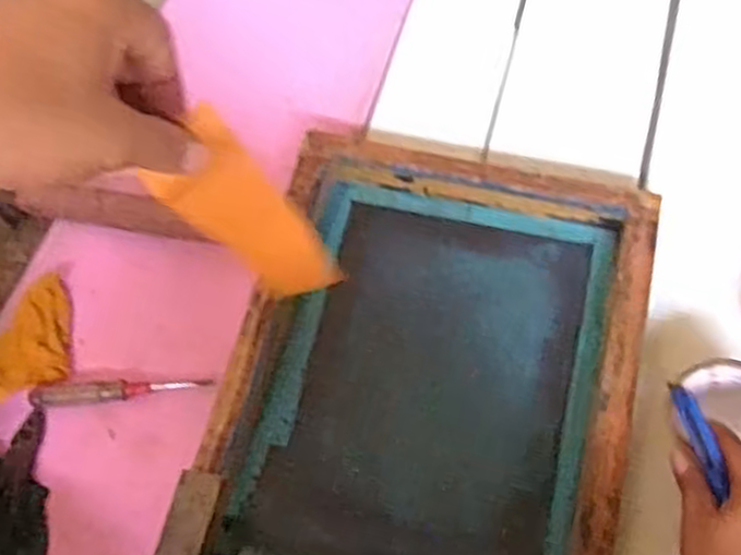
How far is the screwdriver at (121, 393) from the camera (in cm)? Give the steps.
Edge pixels: (28, 398), (212, 381)
Real span parallel to the image plane ≈ 17.3 cm
Apparent span = √((212 − 28)² + (398 − 381)²) = 185 px
Focal length ≈ 820 px
Depth = focal length × real span ÷ apparent span = 820 × 17.3 ÷ 185 = 76.7 cm
